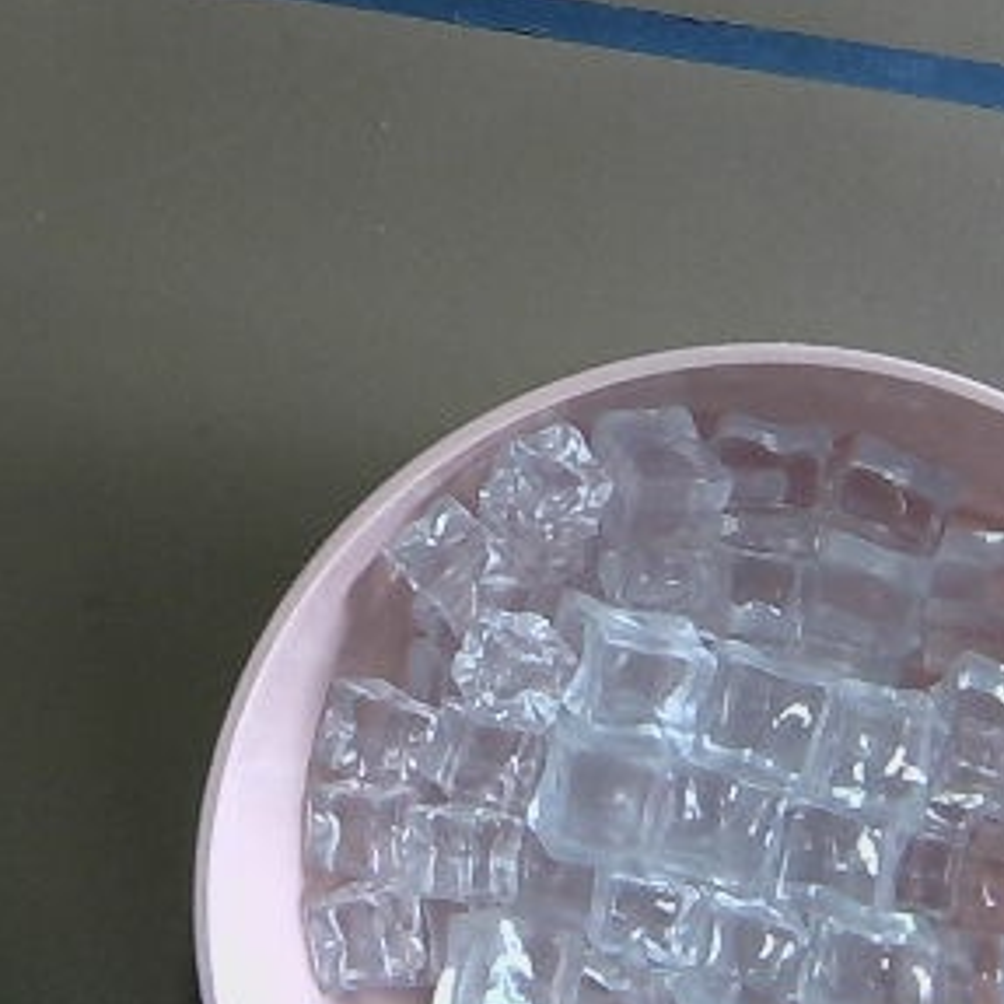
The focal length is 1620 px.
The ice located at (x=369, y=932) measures 0.023m across.
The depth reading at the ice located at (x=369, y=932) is 0.337m.
